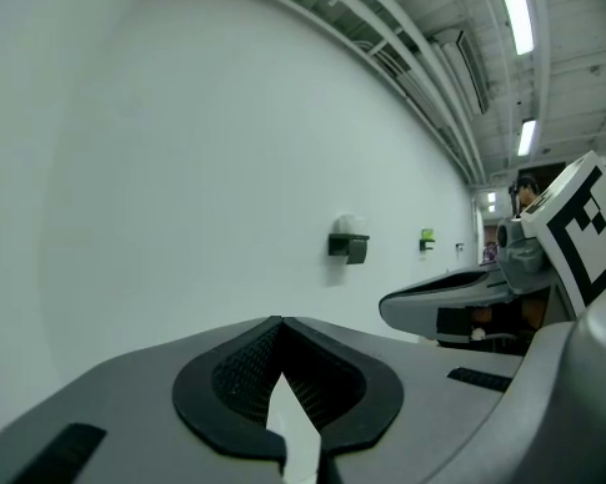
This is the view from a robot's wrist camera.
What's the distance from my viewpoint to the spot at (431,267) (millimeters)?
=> roughly 1766 millimeters
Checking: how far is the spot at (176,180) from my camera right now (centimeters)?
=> roughly 47 centimeters
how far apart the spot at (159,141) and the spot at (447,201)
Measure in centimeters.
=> roughly 306 centimeters
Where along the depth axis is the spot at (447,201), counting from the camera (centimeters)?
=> roughly 228 centimeters
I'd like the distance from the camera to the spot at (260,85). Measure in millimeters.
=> roughly 624 millimeters
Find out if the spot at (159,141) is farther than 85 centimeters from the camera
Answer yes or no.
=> no
